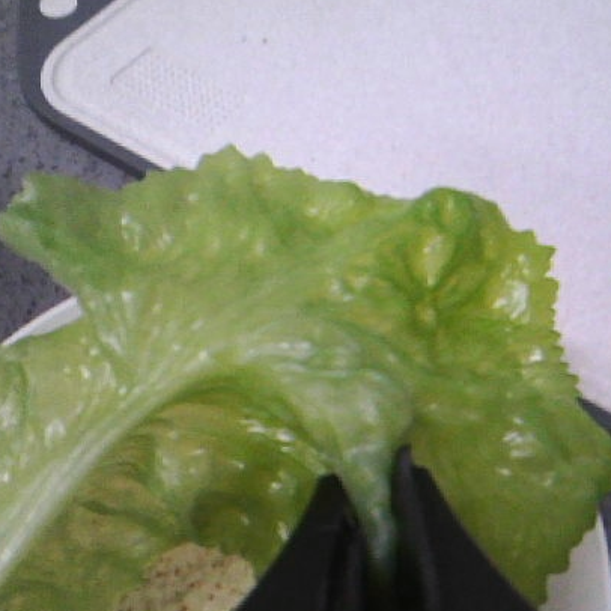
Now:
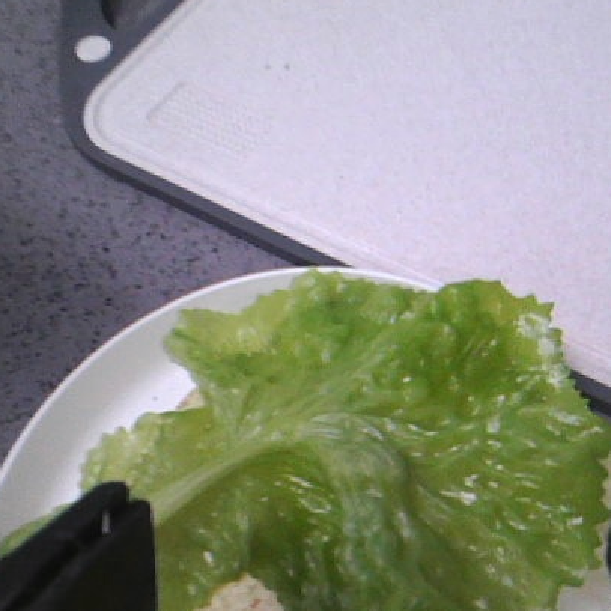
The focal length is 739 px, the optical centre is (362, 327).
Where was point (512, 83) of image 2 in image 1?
[497, 79]
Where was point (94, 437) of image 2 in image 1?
moved
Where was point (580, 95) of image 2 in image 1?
[566, 97]
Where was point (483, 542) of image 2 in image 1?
hidden
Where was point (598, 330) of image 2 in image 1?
[572, 336]
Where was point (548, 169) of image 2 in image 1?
[529, 168]
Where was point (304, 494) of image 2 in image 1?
moved
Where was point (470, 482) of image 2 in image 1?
moved
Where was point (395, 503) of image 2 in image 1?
moved
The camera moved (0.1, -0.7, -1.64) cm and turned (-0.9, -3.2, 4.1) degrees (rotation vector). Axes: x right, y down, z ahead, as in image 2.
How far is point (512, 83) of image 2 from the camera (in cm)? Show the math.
Same point in image 1: (497, 79)
Lens distortion: small
Without the rotation = (497, 79) rotated by (0.9, 3.2, -4.1) degrees = (522, 52)
Parallax in y = 52 − 83 = -31 px
Pixels from centre = 52 − 327 = -275 px
Depth = (focal length × move down − pixels from centre × move ahead) ÷ parallax = (739 × (-0.7) − (-275) × (-1.64)) ÷ (-31) = (-517.3 − 451) ÷ (-31) = -968.3 ÷ (-31) = 31.2 cm
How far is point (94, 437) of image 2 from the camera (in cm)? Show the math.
Same point in image 1: it moved, so can't triangulate
Depth by eye ≈ 23.7 cm
